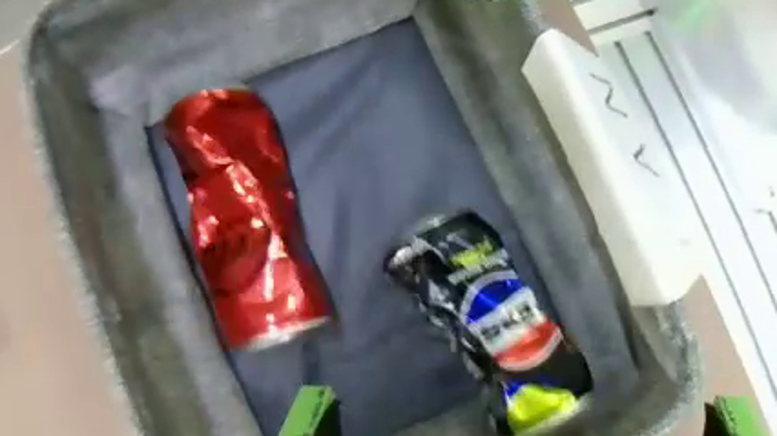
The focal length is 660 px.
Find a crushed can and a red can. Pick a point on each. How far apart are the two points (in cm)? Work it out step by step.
Crushed can: pixel (489, 316), depth ≈ 29.0 cm
Red can: pixel (248, 221), depth ≈ 28.9 cm
Offset across the image ≈ 11.7 cm
Depth offset = 29.0 - 28.9 = 0.1 cm
Distance = √(offset across the image² + depth offset²) = √(11.7² + 0.1²) = 11.7 cm
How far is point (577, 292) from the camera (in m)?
0.34
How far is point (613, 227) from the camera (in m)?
0.28
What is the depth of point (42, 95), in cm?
24.4
